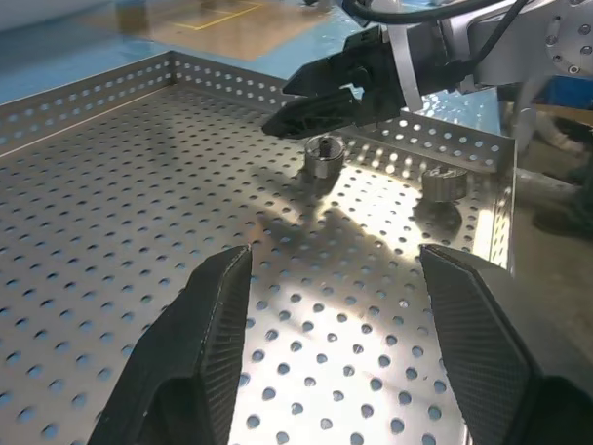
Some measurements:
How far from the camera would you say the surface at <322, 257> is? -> 0.258 meters
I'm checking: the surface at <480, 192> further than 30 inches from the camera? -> no
